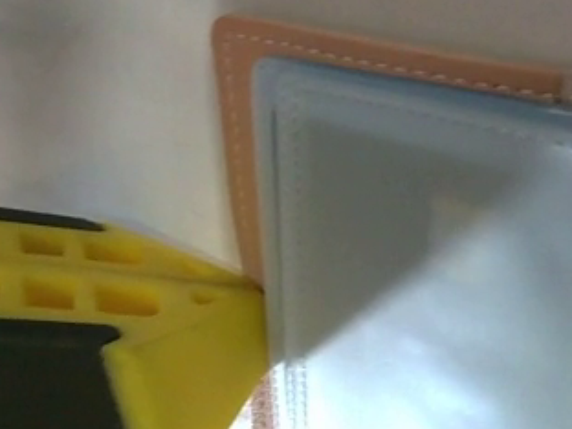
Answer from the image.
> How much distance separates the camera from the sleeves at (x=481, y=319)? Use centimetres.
9 centimetres
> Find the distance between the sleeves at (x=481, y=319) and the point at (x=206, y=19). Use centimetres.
7 centimetres
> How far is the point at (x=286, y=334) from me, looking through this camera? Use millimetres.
120 millimetres
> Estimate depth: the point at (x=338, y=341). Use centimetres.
11 centimetres
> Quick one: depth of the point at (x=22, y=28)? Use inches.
7 inches
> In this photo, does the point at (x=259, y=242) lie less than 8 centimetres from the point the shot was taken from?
no
